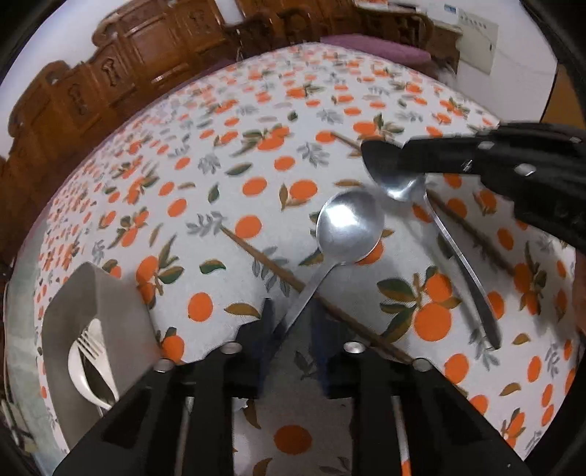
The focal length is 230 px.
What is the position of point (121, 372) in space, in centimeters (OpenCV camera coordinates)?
(-9.1, 6.6, 8.0)

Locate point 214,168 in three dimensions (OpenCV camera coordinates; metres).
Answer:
(-0.077, -0.080, 0.205)

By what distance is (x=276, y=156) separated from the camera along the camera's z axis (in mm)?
195

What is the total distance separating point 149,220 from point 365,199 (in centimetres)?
19.6

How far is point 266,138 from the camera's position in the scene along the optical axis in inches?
8.35

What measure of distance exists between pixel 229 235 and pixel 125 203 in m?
0.172

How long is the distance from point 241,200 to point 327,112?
14.8 centimetres

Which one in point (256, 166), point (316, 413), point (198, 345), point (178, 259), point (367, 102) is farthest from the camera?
point (367, 102)

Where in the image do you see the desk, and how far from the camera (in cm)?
(227, 154), 21.1 cm

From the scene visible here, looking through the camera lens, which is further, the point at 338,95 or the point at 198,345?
the point at 338,95

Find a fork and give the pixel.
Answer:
[88, 344]

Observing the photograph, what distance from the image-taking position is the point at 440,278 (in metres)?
0.123

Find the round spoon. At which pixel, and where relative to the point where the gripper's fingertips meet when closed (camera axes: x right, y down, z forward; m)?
(348, 227), offset (0.035, -0.048, 0.006)

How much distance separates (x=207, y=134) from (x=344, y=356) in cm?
27.7

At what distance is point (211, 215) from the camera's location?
0.577 ft

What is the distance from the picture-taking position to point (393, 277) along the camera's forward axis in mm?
129

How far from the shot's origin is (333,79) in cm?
27.0

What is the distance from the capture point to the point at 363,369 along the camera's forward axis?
0.210 feet

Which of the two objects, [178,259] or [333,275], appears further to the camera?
[178,259]

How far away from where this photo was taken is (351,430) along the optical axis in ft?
0.304

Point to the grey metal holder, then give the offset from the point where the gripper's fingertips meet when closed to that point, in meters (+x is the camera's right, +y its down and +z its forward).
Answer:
(110, 293), offset (-0.119, -0.006, -0.021)
